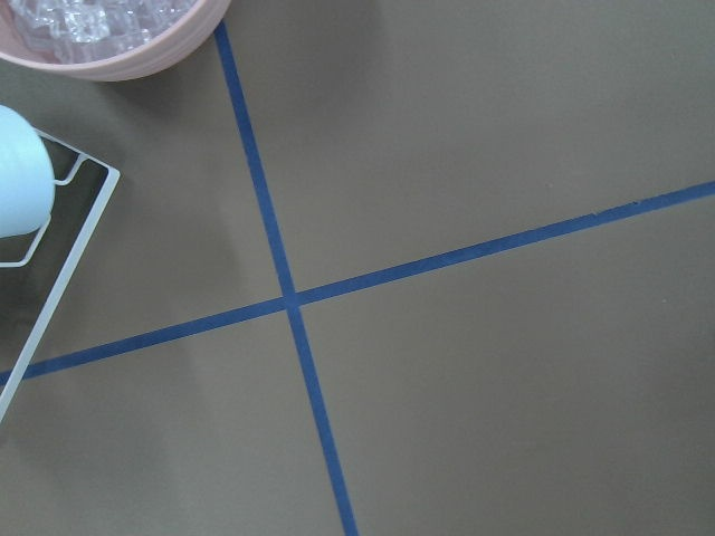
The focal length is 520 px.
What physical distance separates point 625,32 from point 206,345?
38.6cm

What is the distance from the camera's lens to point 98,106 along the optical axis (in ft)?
1.252

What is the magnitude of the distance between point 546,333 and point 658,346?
0.083 m

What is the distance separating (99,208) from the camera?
37.6 cm

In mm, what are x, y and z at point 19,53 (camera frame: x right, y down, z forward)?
(-210, -135, 320)

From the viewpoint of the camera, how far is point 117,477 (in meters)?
0.383

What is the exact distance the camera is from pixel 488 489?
1.257 ft

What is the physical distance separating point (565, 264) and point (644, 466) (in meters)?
0.161

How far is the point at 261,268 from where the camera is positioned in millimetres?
383

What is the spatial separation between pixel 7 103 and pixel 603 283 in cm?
46.0

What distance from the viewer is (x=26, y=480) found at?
1.256 feet

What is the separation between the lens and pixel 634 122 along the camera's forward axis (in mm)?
382

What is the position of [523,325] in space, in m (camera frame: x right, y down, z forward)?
(0.122, 0.040, 0.383)

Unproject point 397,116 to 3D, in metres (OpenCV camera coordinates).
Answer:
(0.029, -0.114, 0.382)

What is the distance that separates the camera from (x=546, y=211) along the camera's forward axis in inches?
15.06

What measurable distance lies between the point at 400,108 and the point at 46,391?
1.096ft

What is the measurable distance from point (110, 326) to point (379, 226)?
212 mm

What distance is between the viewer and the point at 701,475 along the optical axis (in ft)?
1.257
